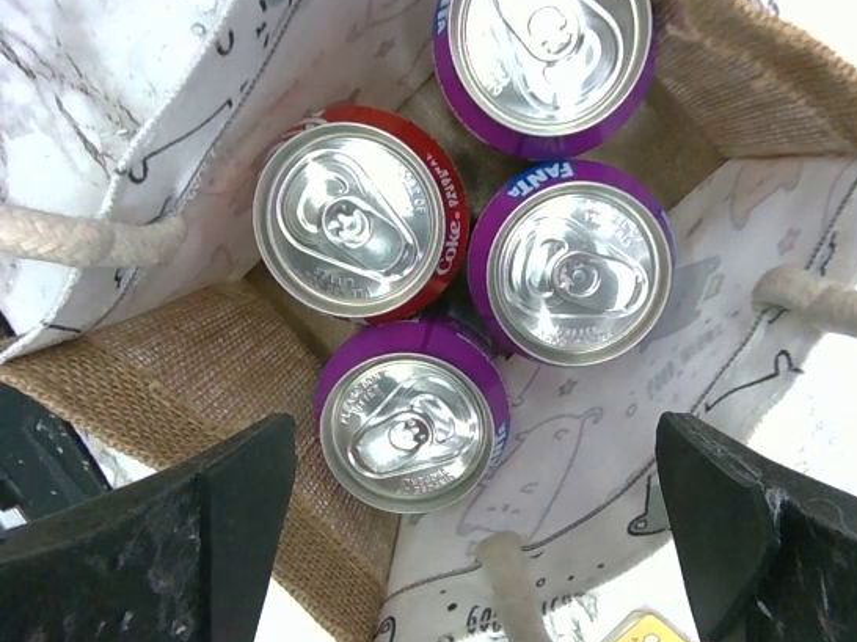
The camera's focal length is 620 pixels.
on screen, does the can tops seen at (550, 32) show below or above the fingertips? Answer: Above
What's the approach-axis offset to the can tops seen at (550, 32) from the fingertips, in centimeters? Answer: Roughly 8.6 cm
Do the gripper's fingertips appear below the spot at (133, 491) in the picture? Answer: No
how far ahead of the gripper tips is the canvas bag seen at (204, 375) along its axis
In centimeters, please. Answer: Roughly 3.4 cm
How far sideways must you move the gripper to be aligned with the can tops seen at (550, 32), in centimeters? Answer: 2.0 cm to the right
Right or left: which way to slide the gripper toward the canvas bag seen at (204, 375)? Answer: Left
